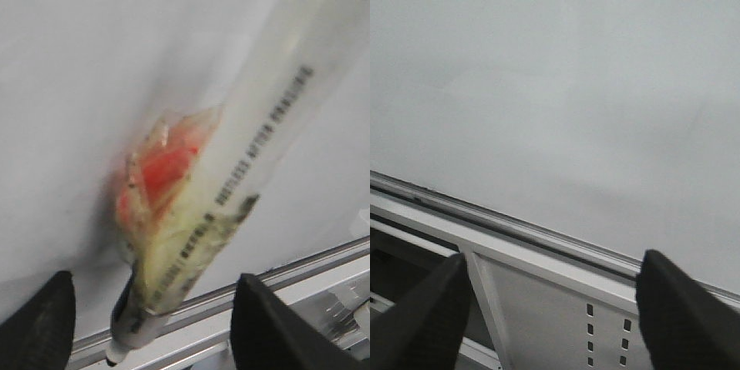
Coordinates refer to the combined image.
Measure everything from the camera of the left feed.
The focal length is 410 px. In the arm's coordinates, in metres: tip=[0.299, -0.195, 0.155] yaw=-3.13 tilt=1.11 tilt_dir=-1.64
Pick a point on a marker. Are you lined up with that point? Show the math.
Marker: pixel (254, 141)
Going straight down, the gripper lands at: (154, 299)
Offset right in the image ≈ 0.004 m
Offset up in the image ≈ -0.002 m
Image right, in the arm's axes = (cos(yaw), sin(yaw)) = (cos(-3.13), sin(-3.13)) = (-1.000, -0.012)
Image up, in the arm's axes = (-sin(yaw), cos(yaw)) = (0.012, -1.000)
Move = offset right * image right + offset up * image up = 0.004 * (-1.000, -0.012) + (-0.002) * (0.012, -1.000) = (-0.004, 0.002) m
Target = tip + move = (0.299, -0.195) + (-0.004, 0.002) = (0.295, -0.193) m
Distance to move = sqrt((-0.004)^2 + 0.002^2) = 0.004 m
Lined up (within 0.02 m)? 0.004 < 0.02, so yes
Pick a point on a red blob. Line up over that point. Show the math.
Red blob: pixel (164, 171)
Going straight down, the gripper lands at: (154, 299)
Offset right in the image ≈ -0.007 m (as if seen from straight overhead; perspective puts the point's pixel right of the landing spot)
Offset up in the image ≈ 0.007 m
Image right, in the arm's axes = (cos(yaw), sin(yaw)) = (cos(-3.13), sin(-3.13)) = (-1.000, -0.012)
Image up, in the arm's axes = (-sin(yaw), cos(yaw)) = (0.012, -1.000)
Move = offset right * image right + offset up * image up = -0.007 * (-1.000, -0.012) + 0.007 * (0.012, -1.000) = (0.007, -0.007) m
Target = tip + move = (0.299, -0.195) + (0.007, -0.007) = (0.306, -0.202) m
Distance to move = sqrt(0.007^2 + (-0.007)^2) = 0.010 m
Lined up to begin with (within 0.02 m)? 0.010 < 0.02, so yes
